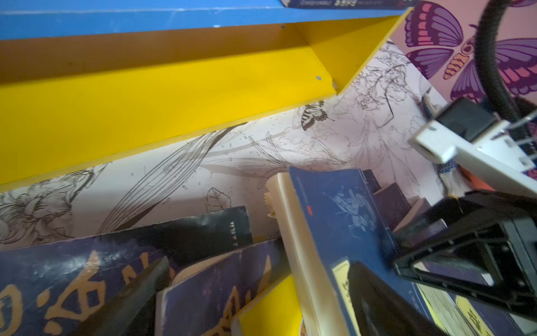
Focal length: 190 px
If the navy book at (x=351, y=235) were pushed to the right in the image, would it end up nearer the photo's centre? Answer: no
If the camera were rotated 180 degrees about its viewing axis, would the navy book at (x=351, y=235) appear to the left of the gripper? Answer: yes
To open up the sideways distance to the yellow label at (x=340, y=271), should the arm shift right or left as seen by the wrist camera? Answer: left
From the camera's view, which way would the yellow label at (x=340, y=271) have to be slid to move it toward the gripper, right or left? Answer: left
